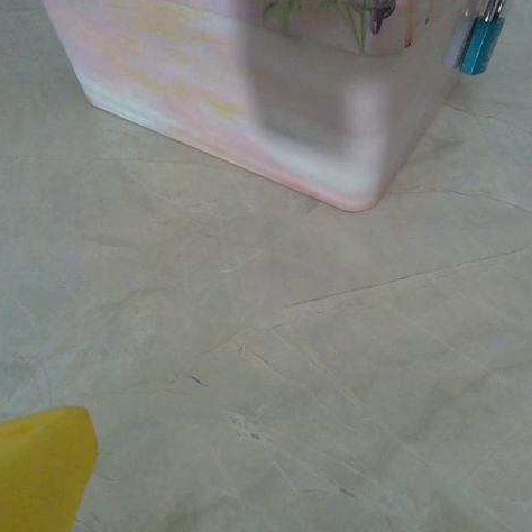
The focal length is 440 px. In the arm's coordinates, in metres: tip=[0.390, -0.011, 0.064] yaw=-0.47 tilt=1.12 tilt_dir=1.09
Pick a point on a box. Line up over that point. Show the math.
Box: at (249, 100)
Spot straight below the gripper: (311, 481)
Gap right in the picture: about -0.024 m
Gap up in the picture: about 0.127 m
Picture right, in the arm's axes = (cos(yaw), sin(yaw)) = (cos(-0.47), sin(-0.47)) = (0.892, -0.453)
Picture up, in the arm's axes = (-sin(yaw), cos(yaw)) = (0.453, 0.892)
Move = gap right * picture right + gap up * picture up = -0.024 * (0.892, -0.453) + 0.127 * (0.453, 0.892) = (0.036, 0.124) m
Goal = tip + move = (0.390, -0.011) + (0.036, 0.124) = (0.426, 0.113) m
Length of the move = sqrt(0.036^2 + 0.124^2) = 0.129 m
Already lined up (within 0.02 m)? 0.129 >= 0.02, so no
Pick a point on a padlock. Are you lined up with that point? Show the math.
Padlock: at (482, 40)
Spot straight below the gripper: (311, 481)
Gap right in the picture: about 0.083 m
Gap up in the picture: about 0.186 m
Picture right, in the arm's axes = (cos(yaw), sin(yaw)) = (cos(-0.47), sin(-0.47)) = (0.892, -0.453)
Picture up, in the arm's axes = (-sin(yaw), cos(yaw)) = (0.453, 0.892)
Move = gap right * picture right + gap up * picture up = 0.083 * (0.892, -0.453) + 0.186 * (0.453, 0.892) = (0.158, 0.128) m
Goal = tip + move = (0.390, -0.011) + (0.158, 0.128) = (0.548, 0.117) m
Length of the move = sqrt(0.158^2 + 0.128^2) = 0.203 m
Lined up (within 0.02 m)? 0.203 >= 0.02, so no
